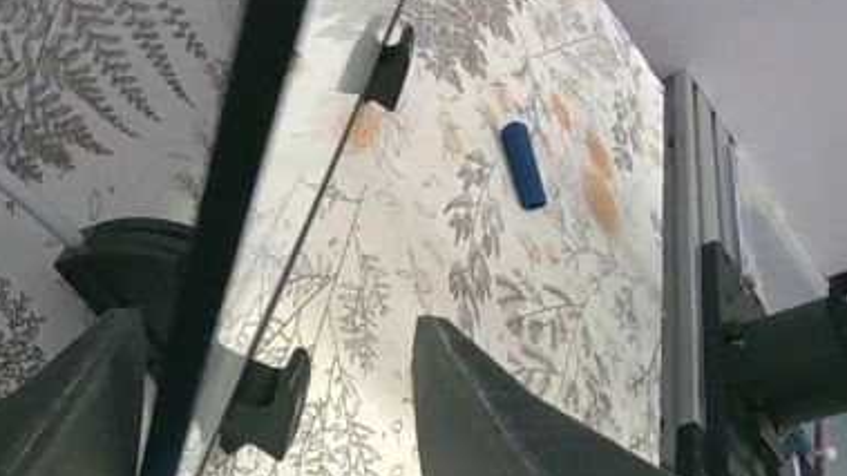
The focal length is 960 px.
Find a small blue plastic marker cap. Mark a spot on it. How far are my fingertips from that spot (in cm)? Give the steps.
Where the fingertips would meet: at (283, 332), depth: about 14.9 cm
Small blue plastic marker cap: at (519, 155), depth: about 45.2 cm
Ahead = object depth - fingertip depth = 45.2 - 14.9 = 30.3 cm
Right of the fingertips: about 10.7 cm
Down from the fingertips: about -4.5 cm
Distance = sqrt(ahead^2 + right^2 + down^2) = sqrt(30.3^2 + 10.7^2 + (-4.5)^2) = 32.4 cm
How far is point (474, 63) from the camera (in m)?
0.472
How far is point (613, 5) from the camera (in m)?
0.764
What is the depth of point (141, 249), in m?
0.235
